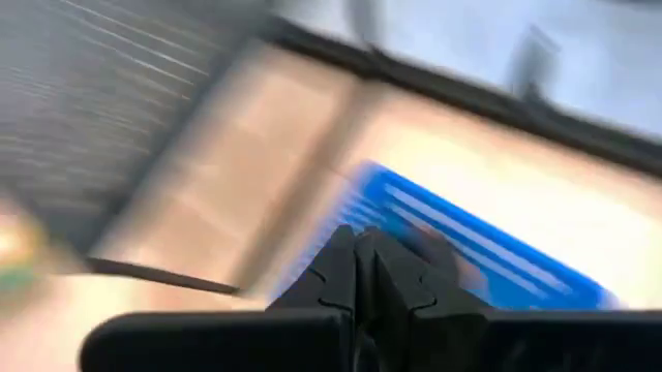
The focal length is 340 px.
the spot at pixel (495, 262) distance to camera (centimetres) = 22.0
the spot at pixel (72, 66) camera distance (centimetres) = 18.1
larger camera distance the spot at pixel (452, 132) or the spot at pixel (241, 89) = spot at pixel (241, 89)
Euclidean distance the spot at pixel (99, 16) to the spot at pixel (495, 262) (centimetres) = 28.7
